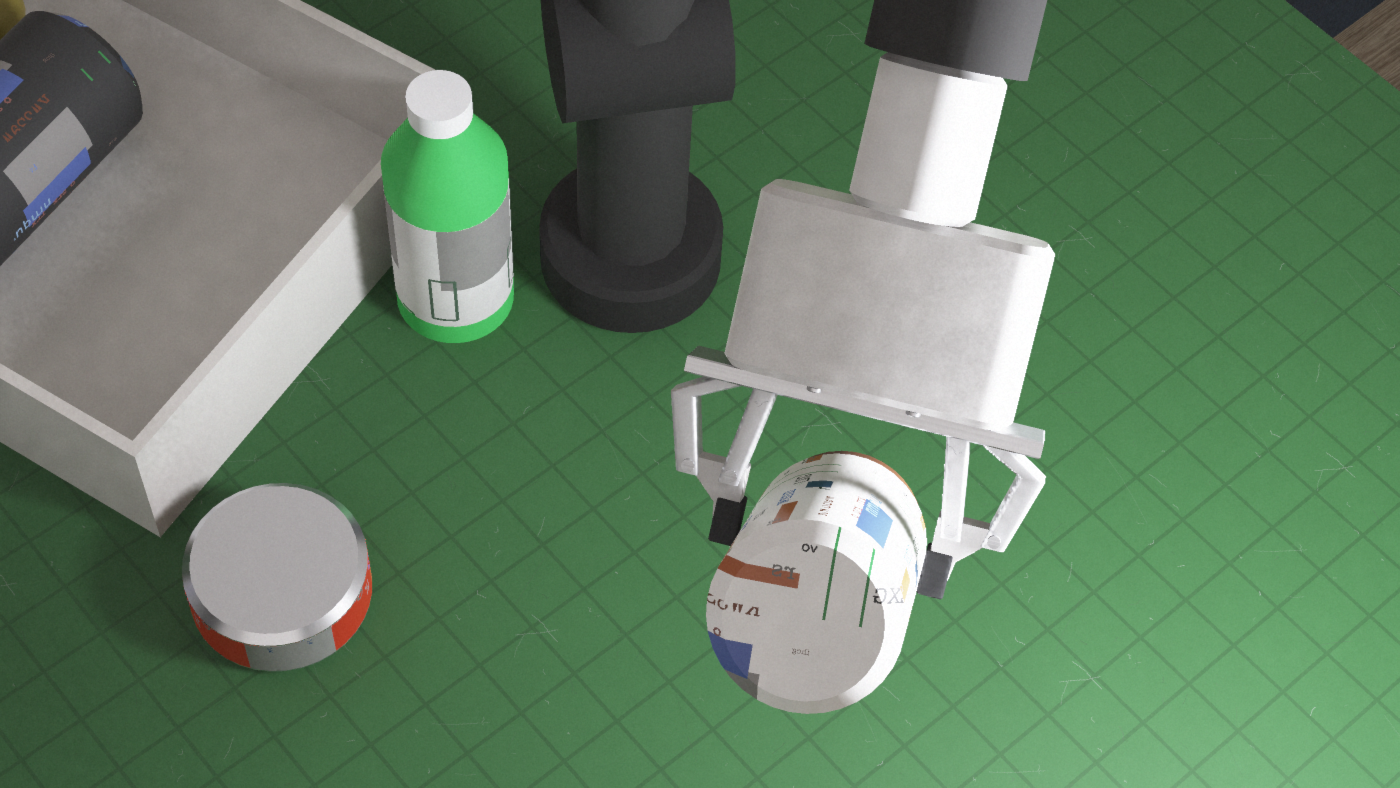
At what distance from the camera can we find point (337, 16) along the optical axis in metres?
1.306

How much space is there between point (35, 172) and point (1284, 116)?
0.663m

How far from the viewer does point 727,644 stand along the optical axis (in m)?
0.754

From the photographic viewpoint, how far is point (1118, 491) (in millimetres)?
1163

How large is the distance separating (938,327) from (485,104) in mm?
555

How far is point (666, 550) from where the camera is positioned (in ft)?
3.725

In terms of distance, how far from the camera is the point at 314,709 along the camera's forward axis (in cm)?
108.4

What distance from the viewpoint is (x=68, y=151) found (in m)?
1.181

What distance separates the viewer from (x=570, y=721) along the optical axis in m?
1.086

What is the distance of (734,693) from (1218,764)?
8.87 inches

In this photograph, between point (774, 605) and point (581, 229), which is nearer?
point (774, 605)

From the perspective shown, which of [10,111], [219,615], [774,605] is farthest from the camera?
[10,111]

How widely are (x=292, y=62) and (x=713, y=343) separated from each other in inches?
10.78

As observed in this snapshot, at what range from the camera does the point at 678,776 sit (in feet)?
3.521

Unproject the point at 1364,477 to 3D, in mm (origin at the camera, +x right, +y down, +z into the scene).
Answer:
(330, 42, 1173)

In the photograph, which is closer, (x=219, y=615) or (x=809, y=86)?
(x=219, y=615)

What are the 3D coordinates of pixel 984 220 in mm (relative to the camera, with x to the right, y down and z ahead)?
(151, -92, 1249)
